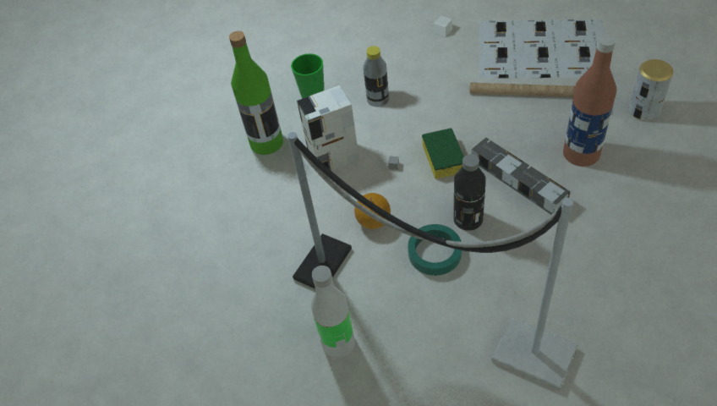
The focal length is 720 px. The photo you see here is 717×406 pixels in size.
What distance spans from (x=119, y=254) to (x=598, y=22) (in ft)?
4.07

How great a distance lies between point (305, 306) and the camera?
135.7cm

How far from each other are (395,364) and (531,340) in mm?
240

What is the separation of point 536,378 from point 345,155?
607 millimetres

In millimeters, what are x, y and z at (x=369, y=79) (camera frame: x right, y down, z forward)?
(23, -274, 1603)

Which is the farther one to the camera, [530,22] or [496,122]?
[530,22]

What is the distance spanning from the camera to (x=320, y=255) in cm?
137.4

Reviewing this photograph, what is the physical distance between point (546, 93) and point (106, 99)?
1048mm

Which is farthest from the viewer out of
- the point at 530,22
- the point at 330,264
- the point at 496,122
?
the point at 530,22

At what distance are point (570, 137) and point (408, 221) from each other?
0.37m

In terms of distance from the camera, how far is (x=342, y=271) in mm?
1397

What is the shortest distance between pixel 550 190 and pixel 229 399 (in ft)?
2.38

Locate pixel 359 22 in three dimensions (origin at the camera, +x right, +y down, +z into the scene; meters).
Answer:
(0.003, -0.464, 1.860)

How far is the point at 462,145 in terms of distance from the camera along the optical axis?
1569 mm

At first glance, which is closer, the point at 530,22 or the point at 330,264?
the point at 330,264

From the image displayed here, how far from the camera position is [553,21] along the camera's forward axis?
179.1 cm

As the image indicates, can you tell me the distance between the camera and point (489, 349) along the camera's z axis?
126.9 centimetres

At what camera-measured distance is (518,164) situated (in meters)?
1.47

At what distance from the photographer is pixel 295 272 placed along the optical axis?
1388mm

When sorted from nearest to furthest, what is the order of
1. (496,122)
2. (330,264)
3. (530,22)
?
(330,264) < (496,122) < (530,22)

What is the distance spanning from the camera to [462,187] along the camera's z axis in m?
1.33

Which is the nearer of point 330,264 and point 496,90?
point 330,264

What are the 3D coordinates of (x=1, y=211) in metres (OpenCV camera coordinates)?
(-0.777, 0.017, 1.575)
